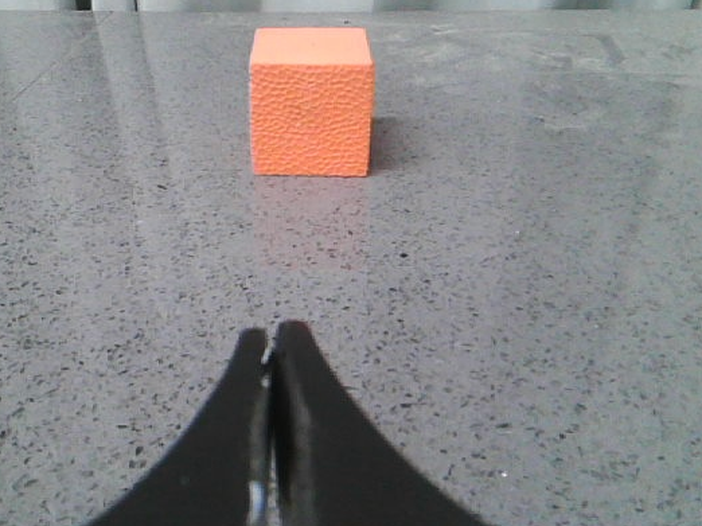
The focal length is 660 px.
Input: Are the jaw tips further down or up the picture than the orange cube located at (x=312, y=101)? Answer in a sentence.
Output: In the picture, the jaw tips appear further down.
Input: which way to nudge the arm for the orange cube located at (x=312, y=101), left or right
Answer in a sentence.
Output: To line up with the orange cube located at (x=312, y=101), the gripper must shift right.
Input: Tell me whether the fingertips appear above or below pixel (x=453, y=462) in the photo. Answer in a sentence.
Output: In the photo, the fingertips are above pixel (x=453, y=462).
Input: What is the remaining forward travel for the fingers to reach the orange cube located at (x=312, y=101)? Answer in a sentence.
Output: In the pointing direction, the distance still to close between the jaws and the orange cube located at (x=312, y=101) is 22 centimeters.
